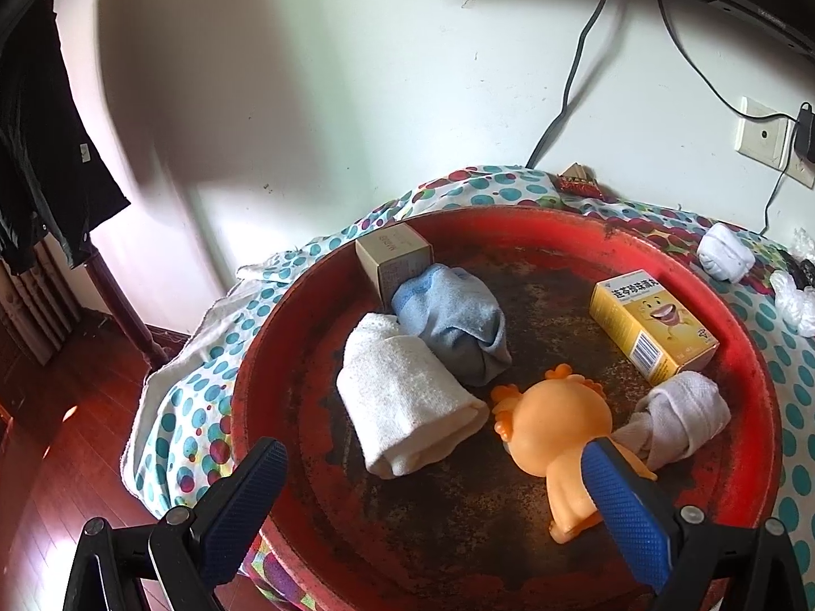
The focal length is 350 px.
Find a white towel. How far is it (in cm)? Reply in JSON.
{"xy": [408, 411], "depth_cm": 14.3}
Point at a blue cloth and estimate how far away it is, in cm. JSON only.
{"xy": [443, 306], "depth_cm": 18.7}
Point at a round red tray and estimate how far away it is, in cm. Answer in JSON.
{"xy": [443, 565], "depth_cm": 13.5}
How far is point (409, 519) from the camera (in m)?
0.152
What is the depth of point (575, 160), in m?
0.393
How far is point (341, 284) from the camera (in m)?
0.260
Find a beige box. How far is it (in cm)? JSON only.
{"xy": [393, 255], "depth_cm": 23.2}
